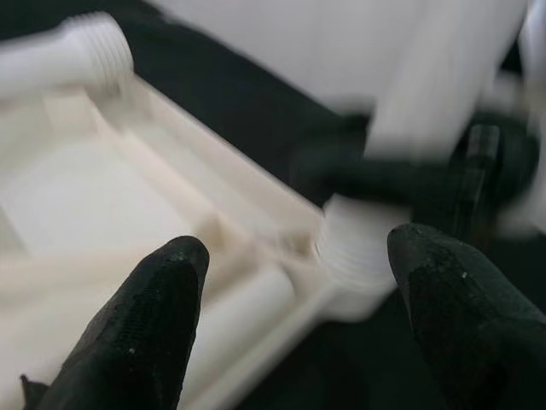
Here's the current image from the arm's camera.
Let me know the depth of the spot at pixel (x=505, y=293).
approximately 6.3 centimeters

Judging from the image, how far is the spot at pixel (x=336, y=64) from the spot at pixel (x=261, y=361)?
approximately 35.4 centimeters

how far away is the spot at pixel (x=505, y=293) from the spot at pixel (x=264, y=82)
approximately 41.4 centimeters

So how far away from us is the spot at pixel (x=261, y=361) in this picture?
approximately 16.5 centimeters

